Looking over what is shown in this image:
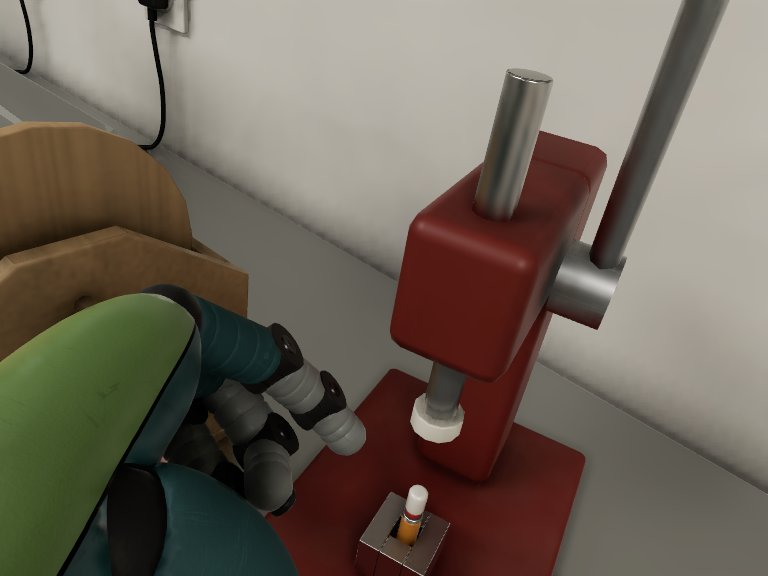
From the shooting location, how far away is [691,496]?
444 mm

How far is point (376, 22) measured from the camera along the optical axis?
0.560 m

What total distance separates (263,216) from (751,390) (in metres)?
0.515

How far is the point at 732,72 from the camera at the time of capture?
0.395 meters

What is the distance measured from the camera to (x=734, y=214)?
42.2cm

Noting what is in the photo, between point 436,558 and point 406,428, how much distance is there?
0.341 feet

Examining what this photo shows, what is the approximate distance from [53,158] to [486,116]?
1.163 feet

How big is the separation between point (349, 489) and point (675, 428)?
0.964 ft

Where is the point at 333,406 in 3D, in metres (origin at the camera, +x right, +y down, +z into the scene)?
(-0.016, 0.037, 0.190)

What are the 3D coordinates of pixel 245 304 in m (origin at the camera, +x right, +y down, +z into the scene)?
(-0.086, 0.010, 0.376)

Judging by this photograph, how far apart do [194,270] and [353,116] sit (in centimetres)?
33.7

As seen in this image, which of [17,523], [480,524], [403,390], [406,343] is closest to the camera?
[17,523]

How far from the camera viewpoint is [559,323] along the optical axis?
0.541 metres

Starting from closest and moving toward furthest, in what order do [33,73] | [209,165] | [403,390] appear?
[403,390] < [209,165] < [33,73]

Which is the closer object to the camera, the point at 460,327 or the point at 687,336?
the point at 460,327

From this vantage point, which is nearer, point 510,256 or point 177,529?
point 177,529

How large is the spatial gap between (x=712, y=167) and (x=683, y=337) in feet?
0.437

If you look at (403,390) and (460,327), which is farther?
(403,390)

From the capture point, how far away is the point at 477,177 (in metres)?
0.252

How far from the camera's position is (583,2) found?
1.441 ft

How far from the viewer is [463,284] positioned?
0.701 feet

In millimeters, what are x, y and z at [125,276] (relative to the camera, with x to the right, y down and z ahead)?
(-127, -6, 298)

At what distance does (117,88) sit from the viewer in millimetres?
891
